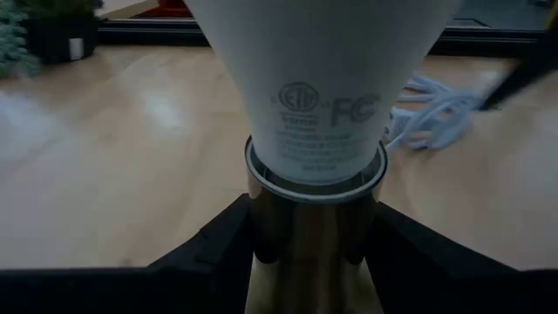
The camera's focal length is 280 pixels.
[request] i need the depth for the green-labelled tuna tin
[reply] Not in the image
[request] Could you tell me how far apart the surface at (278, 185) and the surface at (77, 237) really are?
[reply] About 131 millimeters
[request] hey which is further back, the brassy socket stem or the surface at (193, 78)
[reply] The surface at (193, 78)
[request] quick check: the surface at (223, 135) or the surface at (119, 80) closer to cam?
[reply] The surface at (223, 135)
